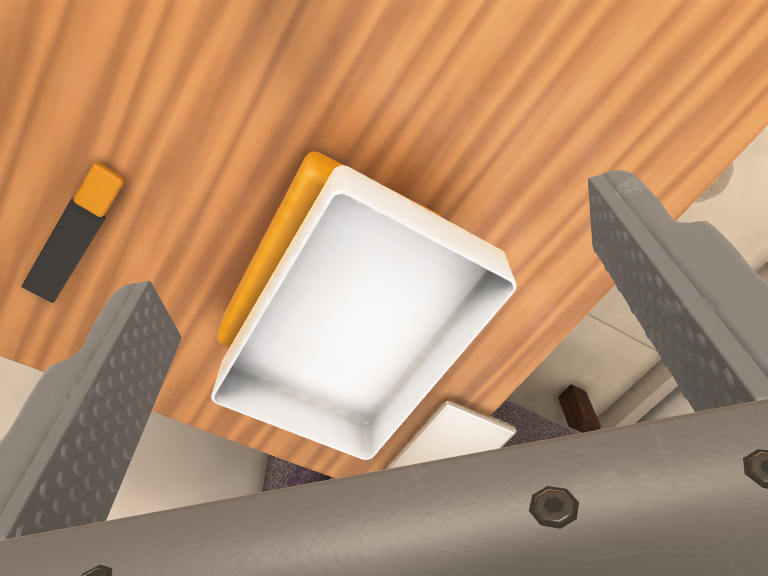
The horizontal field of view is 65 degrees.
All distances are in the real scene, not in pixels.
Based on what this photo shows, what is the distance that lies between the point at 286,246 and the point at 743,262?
47.7 centimetres

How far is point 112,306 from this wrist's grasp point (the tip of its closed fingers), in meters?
0.06

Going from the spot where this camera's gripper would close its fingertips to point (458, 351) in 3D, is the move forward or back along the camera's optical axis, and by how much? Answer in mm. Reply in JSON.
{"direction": "forward", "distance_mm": 405}

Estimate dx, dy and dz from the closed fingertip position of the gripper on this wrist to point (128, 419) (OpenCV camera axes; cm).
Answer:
(-5.2, 3.5, -2.2)

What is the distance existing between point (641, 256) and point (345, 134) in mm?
467

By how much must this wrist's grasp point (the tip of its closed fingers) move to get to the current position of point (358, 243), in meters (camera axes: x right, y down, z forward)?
(-0.019, -0.034, 0.396)

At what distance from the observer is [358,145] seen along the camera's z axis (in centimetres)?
55.9

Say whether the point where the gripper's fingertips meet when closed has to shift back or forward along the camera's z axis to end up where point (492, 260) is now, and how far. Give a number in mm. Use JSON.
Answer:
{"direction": "forward", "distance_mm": 368}

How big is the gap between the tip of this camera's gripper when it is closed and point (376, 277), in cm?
41.7

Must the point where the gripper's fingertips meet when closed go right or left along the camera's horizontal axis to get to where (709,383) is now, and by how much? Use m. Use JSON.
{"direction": "right", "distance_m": 0.054}

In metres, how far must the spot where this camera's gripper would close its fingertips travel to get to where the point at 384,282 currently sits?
0.42

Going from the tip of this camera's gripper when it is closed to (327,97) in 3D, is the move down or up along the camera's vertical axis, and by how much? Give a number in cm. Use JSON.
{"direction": "up", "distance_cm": 16.2}

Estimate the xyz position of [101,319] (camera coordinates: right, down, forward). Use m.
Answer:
(-0.067, 0.007, 0.143)

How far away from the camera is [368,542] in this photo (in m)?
0.06

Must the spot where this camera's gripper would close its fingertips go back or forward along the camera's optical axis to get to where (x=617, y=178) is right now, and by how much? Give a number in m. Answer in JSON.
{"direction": "back", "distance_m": 0.018}

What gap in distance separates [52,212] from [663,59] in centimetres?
58.3

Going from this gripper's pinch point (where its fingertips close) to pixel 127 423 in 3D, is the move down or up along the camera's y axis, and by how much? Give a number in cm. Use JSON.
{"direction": "down", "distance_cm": 3.6}

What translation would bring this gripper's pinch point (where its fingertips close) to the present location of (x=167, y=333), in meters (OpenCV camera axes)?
(-0.053, 0.018, 0.004)

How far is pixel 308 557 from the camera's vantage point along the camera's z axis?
62mm

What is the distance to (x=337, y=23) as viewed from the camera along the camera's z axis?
501mm
